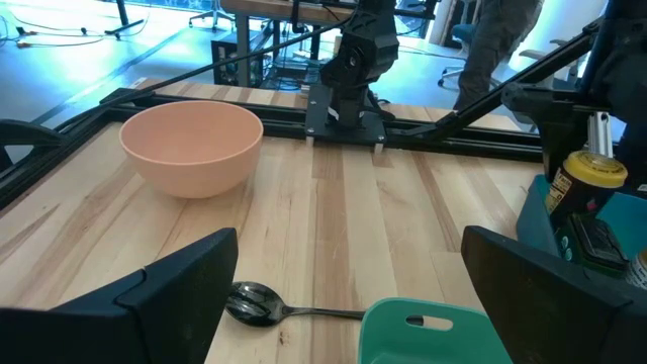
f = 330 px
Taken left-right from the claw, the peach bowl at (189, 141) is located 7 in to the left.
To face the teal container at (400, 343) head-on, the hand should translate 2 in to the right and 5 in down.
Along the gripper's pointing direction, the spoon lies ahead of the fingertips by 4 in.
You point straight at the spoon after moving 3 in to the left and 5 in down.
